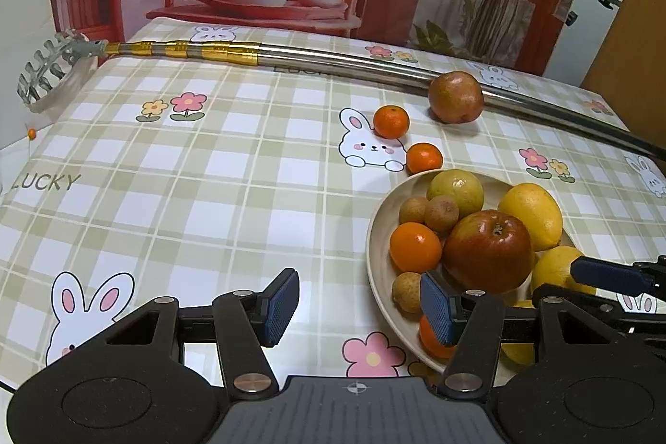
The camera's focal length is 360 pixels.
### Which side of the yellow-green fruit at pixel (x=528, y=202) is the midpoint between the yellow-green fruit at pixel (x=528, y=202) and the tangerine at pixel (x=413, y=245), right or left?
left

### From which side should air be blown at the yellow-green fruit at pixel (x=528, y=202) to move it away from the photo's middle, right or left?
left

